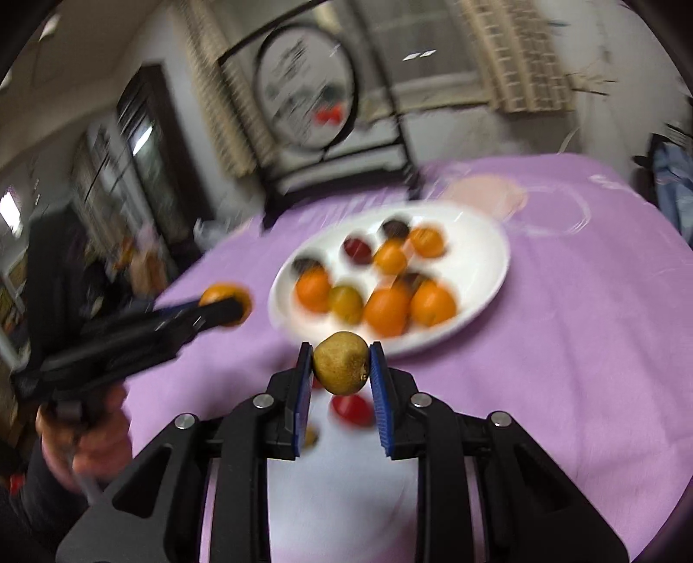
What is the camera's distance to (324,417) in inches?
7.25

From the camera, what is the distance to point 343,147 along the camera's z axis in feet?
3.55

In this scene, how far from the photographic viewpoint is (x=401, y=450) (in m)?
0.06

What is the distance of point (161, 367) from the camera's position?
29.4 cm

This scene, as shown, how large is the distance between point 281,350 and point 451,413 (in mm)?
214

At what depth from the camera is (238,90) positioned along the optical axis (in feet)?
3.04

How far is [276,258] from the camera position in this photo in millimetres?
431

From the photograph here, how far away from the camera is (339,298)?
0.23 m

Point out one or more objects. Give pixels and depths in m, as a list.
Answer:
- small yellow-brown fruit (341, 368): 0.104 m

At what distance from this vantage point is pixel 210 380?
252 millimetres

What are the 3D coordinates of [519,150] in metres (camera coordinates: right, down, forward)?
(0.703, -0.532, 0.794)

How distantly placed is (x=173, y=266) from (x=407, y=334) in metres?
2.07

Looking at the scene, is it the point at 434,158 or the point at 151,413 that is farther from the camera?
the point at 434,158

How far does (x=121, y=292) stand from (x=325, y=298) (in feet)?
13.84

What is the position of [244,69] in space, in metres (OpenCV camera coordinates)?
(-0.470, -1.008, 0.891)

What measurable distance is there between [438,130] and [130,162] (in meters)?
2.00

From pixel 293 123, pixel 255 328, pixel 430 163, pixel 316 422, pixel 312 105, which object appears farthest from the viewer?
pixel 430 163
